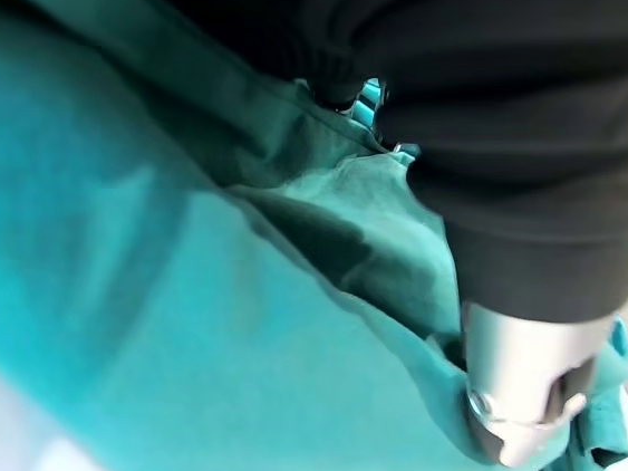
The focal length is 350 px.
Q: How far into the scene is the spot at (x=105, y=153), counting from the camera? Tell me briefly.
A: Looks like 101 mm.
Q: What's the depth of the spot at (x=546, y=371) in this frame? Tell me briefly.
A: 86 mm.
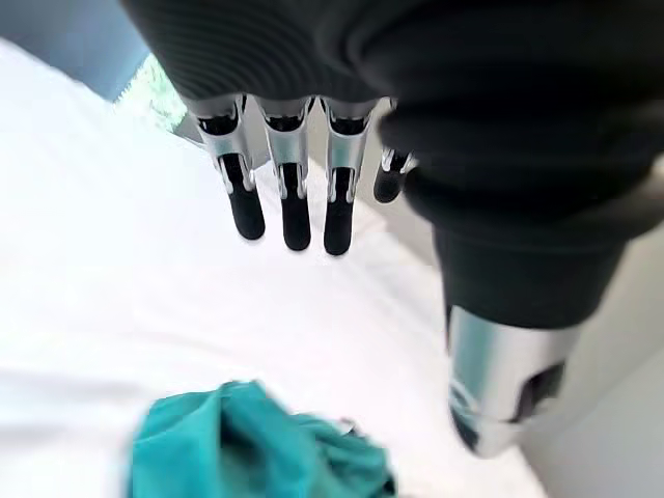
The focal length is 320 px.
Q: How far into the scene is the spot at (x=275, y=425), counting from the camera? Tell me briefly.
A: Looks like 228 mm.
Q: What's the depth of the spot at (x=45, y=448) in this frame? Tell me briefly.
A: 192 mm.
